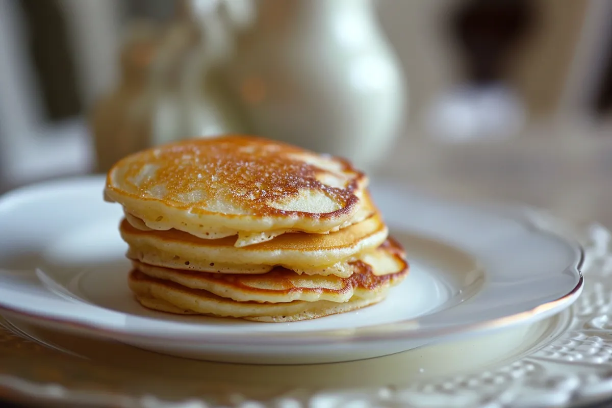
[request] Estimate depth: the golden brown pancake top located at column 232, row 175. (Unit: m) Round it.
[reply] Roughly 0.35m.
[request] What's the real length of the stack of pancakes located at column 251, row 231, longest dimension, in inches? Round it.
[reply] Somewhere around 4in.
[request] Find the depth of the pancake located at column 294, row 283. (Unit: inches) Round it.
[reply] Roughly 13in.
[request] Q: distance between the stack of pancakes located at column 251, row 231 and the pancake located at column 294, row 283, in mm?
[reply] I get 25mm.
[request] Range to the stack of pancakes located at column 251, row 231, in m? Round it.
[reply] About 0.33m from the camera.
